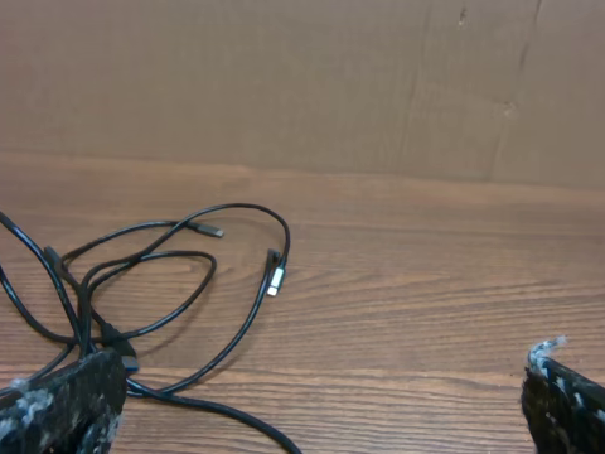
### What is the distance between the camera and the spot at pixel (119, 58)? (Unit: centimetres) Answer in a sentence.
The z-distance from the camera to the spot at pixel (119, 58) is 54.9 cm.

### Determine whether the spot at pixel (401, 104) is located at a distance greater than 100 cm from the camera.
no

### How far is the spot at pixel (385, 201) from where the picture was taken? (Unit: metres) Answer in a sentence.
In this image, the depth of the spot at pixel (385, 201) is roughly 0.542 m.

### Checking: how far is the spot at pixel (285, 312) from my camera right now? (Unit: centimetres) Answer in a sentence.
From the viewpoint of this photo, the spot at pixel (285, 312) is 35.0 cm away.

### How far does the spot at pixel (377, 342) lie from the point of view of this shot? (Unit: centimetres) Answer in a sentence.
The spot at pixel (377, 342) is at a depth of 32.5 cm.

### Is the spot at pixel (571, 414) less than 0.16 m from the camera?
yes

